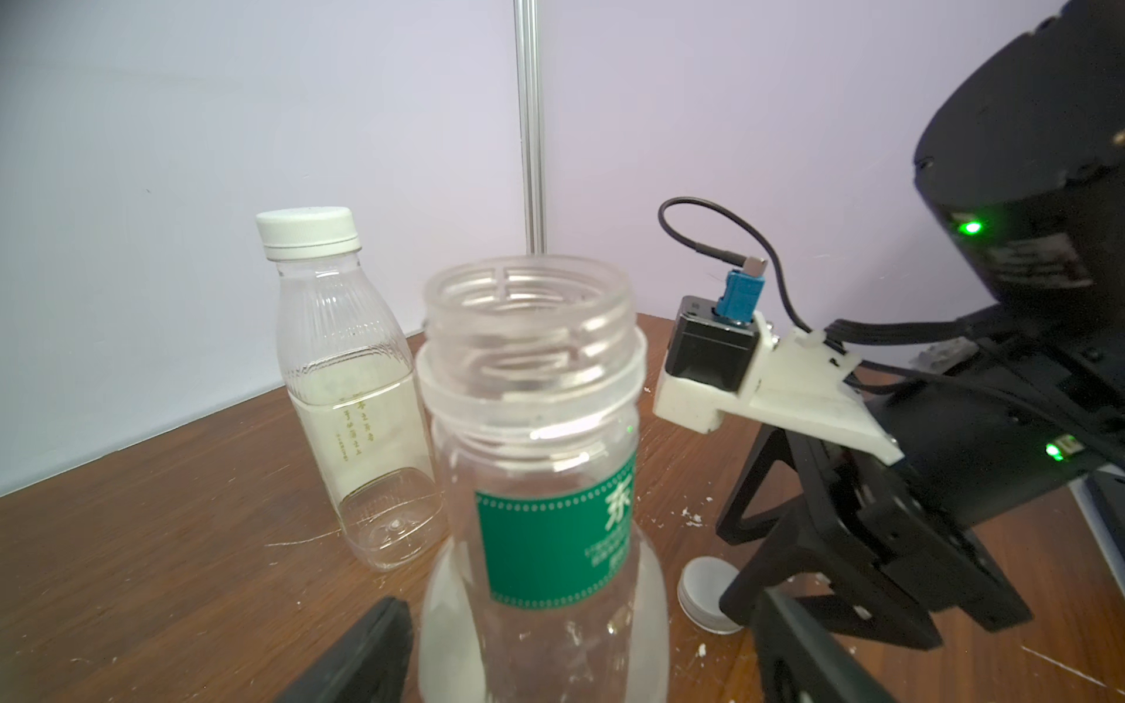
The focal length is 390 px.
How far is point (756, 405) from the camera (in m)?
0.158
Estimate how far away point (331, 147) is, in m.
0.478
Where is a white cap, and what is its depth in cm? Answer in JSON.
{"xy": [302, 232], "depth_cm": 17.7}
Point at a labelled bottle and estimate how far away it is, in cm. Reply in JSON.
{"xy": [345, 359], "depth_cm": 20.1}
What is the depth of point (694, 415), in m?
0.166
